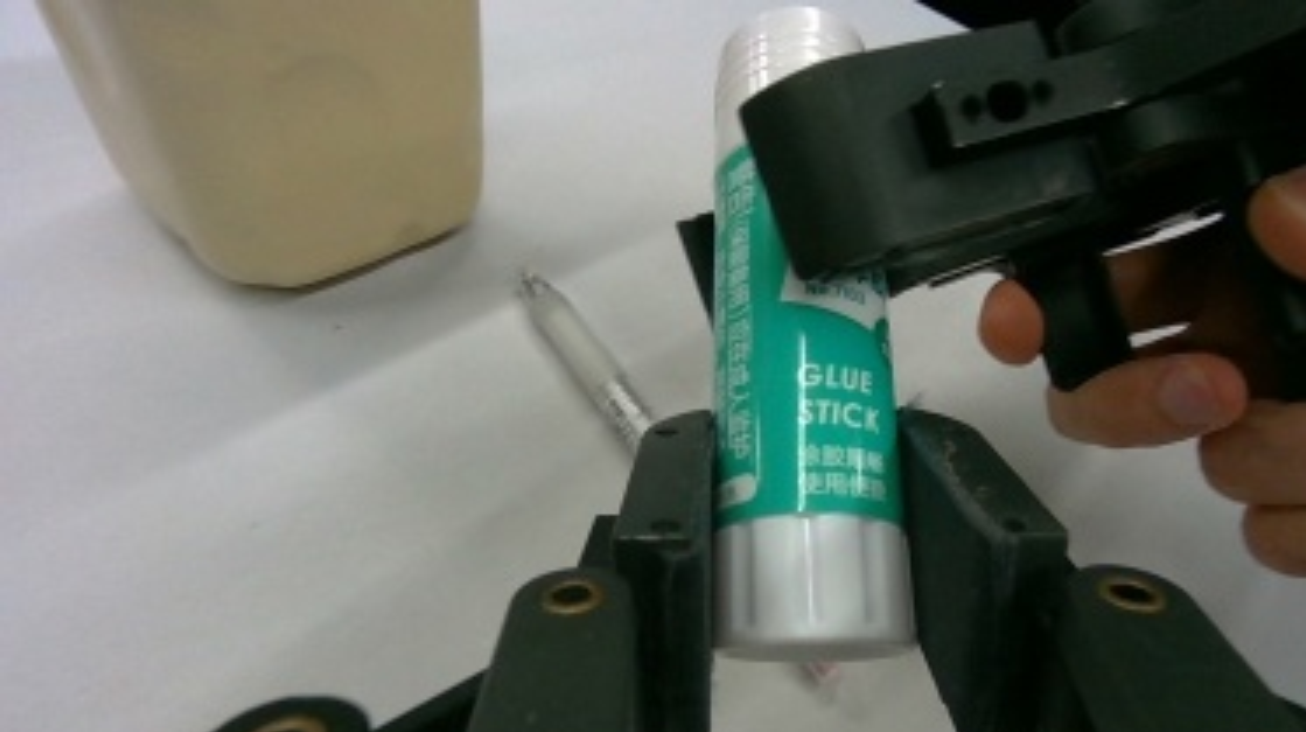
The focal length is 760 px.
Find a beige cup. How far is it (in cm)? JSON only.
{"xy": [285, 110], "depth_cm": 17.2}
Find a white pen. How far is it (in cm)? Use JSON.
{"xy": [589, 362], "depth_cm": 21.5}
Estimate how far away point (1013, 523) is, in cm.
7.1
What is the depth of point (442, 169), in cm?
21.8
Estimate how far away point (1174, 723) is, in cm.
5.3
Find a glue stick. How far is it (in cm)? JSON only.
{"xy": [810, 548], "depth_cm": 7.7}
